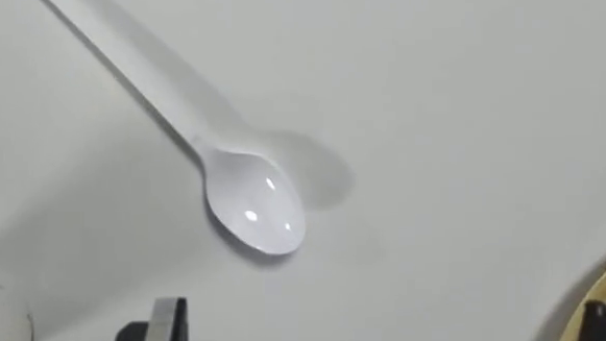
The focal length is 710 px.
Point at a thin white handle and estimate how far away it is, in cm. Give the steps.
Location: (162, 76)
Opposite edges: (114, 68), (150, 32)
Size in the image = sqrt((150 - 114)**2 + (68 - 32)**2) = 51 px
Real size ~ 2.3 cm
Distance = focal length * real size / size in the image = 710 * 2.3 / 51 = 32.0 cm
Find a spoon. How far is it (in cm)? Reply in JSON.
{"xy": [255, 201], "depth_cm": 32.9}
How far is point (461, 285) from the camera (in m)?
0.37
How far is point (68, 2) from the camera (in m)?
0.30
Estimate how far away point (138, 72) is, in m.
0.32
